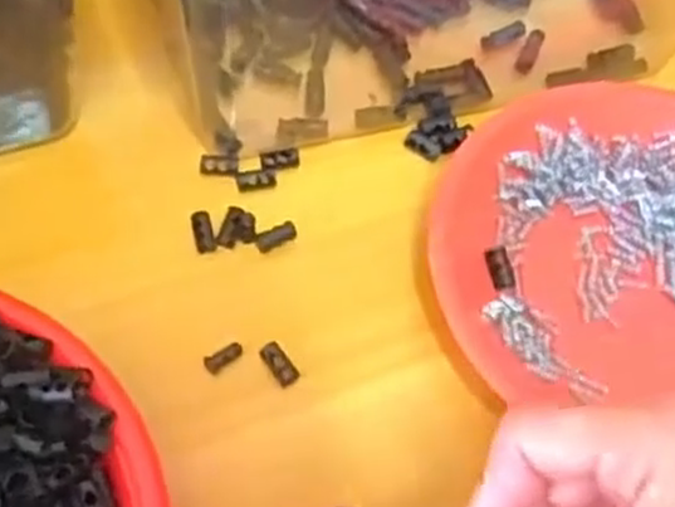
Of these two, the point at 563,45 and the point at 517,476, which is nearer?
the point at 517,476

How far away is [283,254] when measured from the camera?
16.23 inches

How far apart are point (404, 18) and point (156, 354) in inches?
8.83

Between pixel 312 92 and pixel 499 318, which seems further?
pixel 312 92

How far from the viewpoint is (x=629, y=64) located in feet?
1.606

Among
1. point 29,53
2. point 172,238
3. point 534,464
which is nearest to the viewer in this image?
point 534,464

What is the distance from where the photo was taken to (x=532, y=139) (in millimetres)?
441

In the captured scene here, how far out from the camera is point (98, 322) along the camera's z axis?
0.382m

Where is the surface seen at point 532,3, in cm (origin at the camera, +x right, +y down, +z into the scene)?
(10.6, -13.7, 51.1)

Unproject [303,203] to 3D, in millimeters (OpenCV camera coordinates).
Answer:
(-16, -23, 426)

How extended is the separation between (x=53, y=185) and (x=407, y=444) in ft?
0.651

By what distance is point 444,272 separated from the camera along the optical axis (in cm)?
39.1

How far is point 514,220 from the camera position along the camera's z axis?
43.0 centimetres

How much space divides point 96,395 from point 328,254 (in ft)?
0.412

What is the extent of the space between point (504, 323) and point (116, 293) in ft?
0.546

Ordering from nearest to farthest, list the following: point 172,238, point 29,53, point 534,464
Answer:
point 534,464, point 29,53, point 172,238

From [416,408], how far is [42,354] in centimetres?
15.4

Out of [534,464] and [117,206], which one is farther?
[117,206]

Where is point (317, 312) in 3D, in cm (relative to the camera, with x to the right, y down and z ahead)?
(-0.9, 2.6, 40.2)

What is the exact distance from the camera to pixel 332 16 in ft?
1.564

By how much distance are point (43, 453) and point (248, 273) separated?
0.393 feet

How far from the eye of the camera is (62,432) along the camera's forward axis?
0.339 meters

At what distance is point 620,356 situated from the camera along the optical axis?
40.3 centimetres
